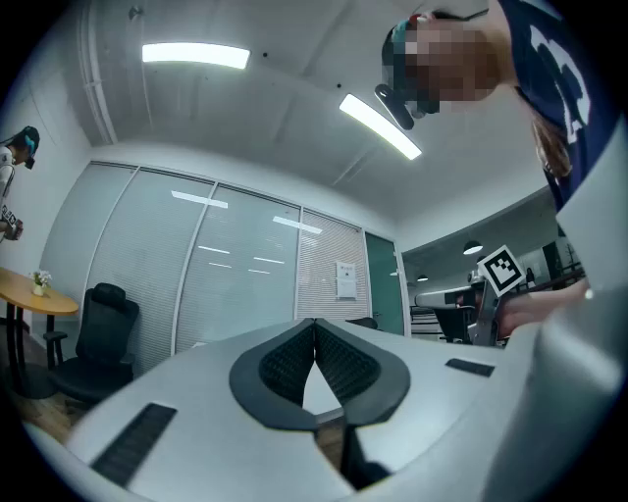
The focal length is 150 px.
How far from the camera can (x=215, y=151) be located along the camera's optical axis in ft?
5.150

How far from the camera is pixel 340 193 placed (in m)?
2.433

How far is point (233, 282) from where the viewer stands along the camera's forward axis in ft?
4.147

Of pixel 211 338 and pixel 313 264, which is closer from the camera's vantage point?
pixel 211 338

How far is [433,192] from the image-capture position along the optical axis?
2351 mm

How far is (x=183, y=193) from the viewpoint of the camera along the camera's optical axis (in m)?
1.241

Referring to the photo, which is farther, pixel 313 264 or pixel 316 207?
pixel 316 207

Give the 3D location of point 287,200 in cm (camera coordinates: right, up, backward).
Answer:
(-34.4, 62.8, -182.0)

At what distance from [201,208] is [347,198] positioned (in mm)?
2177

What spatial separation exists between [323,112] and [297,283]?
2.512 meters

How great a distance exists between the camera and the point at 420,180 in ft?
8.418

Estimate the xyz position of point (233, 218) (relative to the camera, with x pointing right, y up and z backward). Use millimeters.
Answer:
(-866, 338, -1455)

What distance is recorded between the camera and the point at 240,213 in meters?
1.511

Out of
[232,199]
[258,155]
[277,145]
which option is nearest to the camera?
[232,199]

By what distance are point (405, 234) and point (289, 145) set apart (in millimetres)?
2790

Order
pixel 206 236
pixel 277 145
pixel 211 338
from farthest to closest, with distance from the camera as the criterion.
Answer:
pixel 277 145 → pixel 206 236 → pixel 211 338

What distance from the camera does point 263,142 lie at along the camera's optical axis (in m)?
2.010

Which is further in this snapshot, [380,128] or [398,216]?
[398,216]

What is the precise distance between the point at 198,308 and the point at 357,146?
320.2 centimetres

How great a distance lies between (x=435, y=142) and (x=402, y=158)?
2.212ft

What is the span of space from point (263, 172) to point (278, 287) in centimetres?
153.6

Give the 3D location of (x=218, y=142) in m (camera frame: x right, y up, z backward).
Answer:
(-1.367, 1.535, -1.626)

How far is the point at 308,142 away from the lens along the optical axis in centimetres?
223.3
